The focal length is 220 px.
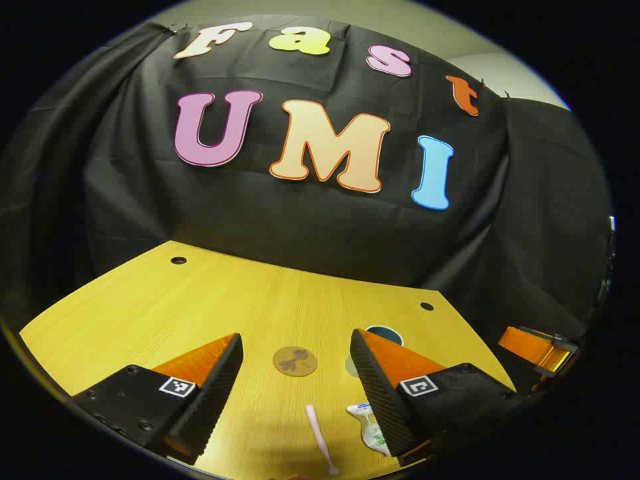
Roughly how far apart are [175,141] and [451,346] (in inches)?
42.65

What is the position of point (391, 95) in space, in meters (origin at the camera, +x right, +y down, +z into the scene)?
(0.269, -0.578, 0.557)

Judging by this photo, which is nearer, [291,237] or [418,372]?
[418,372]

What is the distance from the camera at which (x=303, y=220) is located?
66.5 centimetres

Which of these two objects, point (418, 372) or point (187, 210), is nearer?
point (418, 372)

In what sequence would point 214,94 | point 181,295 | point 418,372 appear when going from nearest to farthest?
point 418,372, point 181,295, point 214,94

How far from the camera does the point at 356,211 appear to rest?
66.5cm

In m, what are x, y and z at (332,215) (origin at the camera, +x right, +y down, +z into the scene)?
(0.039, -0.087, 0.665)

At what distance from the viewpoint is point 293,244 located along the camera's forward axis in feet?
2.262

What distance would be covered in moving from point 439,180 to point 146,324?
3.059 feet

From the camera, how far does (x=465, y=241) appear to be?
2.369ft

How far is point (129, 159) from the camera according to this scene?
49.1 cm

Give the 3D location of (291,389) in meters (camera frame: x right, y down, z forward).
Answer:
(-0.039, 0.269, 0.260)

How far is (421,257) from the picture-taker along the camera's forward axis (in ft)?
2.396

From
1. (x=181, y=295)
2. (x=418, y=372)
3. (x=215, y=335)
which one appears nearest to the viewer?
(x=418, y=372)

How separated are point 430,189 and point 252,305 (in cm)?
67.7

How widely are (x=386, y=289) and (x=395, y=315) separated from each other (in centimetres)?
16.3

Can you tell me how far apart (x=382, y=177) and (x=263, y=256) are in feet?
1.612

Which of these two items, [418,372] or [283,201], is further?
[283,201]

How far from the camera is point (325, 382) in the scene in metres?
0.288

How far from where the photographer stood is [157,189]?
58.1 centimetres

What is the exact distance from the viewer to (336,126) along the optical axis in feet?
1.879

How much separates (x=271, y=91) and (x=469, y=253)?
0.988 meters
